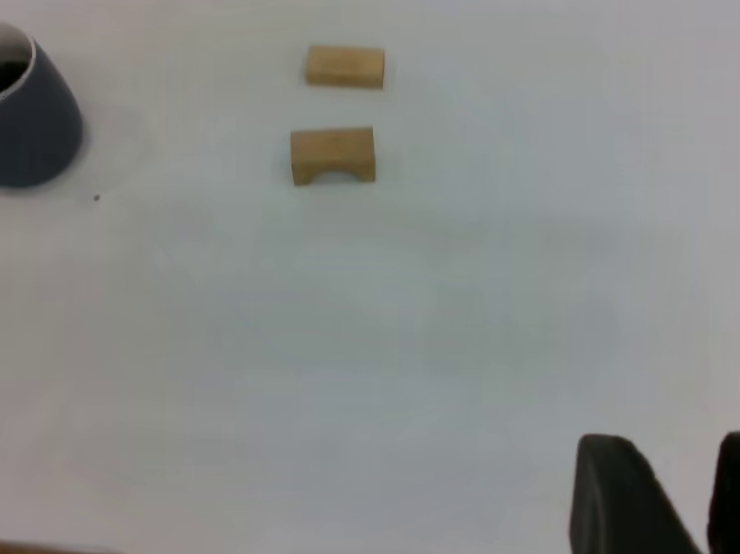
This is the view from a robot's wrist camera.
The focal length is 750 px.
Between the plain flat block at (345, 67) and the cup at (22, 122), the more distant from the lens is the plain flat block.
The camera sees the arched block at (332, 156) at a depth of 573 millimeters.
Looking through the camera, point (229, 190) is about 592 millimeters away.
